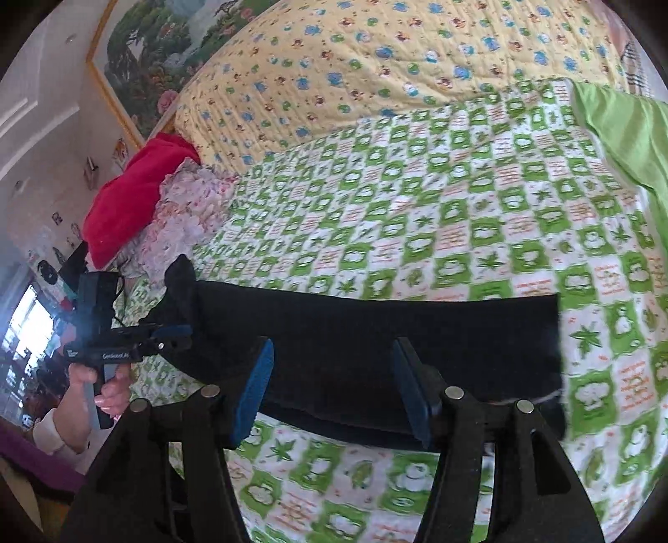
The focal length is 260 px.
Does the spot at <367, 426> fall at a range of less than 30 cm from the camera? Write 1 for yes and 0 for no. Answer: 1
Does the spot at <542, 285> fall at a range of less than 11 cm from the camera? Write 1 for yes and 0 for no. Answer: 0
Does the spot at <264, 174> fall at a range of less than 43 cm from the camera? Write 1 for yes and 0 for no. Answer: 0
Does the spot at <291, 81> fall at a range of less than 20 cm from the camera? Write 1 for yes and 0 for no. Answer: 0
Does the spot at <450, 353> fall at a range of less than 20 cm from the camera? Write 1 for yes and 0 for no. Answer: 1
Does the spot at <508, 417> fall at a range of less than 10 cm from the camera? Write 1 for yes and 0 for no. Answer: 1
